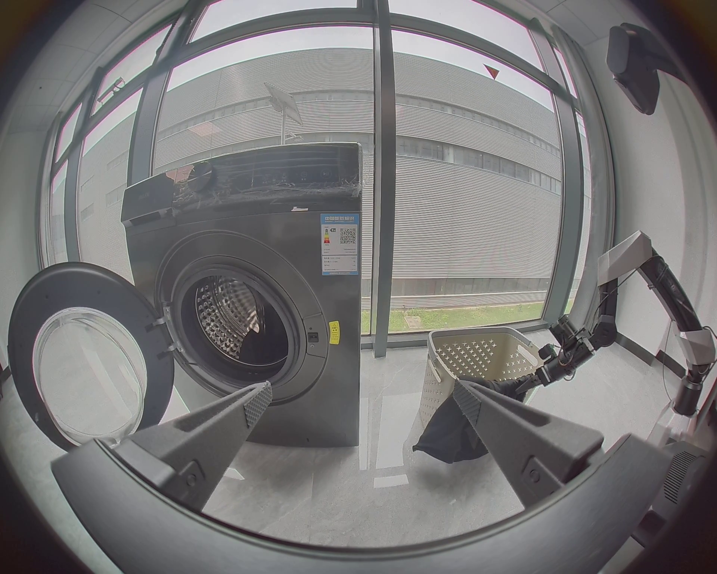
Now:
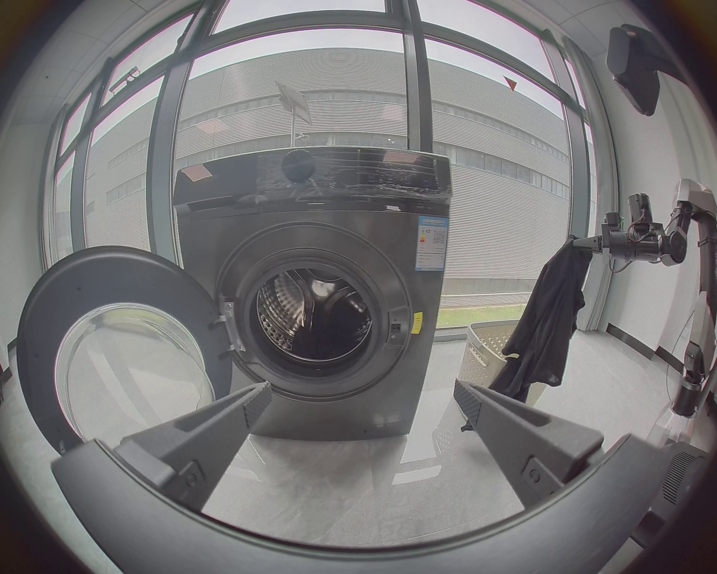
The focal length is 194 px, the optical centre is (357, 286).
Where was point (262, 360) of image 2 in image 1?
[197, 361]
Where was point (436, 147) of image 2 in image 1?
[405, 140]
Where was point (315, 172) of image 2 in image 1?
[215, 182]
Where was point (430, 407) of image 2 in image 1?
[389, 418]
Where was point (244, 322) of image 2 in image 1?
[179, 325]
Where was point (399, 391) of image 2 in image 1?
[332, 402]
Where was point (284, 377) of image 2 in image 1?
[219, 379]
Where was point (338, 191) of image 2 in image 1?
[235, 198]
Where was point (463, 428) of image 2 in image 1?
[414, 446]
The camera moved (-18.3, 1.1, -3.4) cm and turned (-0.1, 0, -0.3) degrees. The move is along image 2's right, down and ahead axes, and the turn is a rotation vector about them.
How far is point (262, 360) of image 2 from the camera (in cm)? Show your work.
Same point in image 1: (197, 361)
Lens distortion: too large to triangulate
Estimated depth ≈ 43.9 cm
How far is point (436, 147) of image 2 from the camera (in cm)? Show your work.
Same point in image 1: (405, 140)
Lens distortion: too large to triangulate
Estimated depth ≈ 87.1 cm
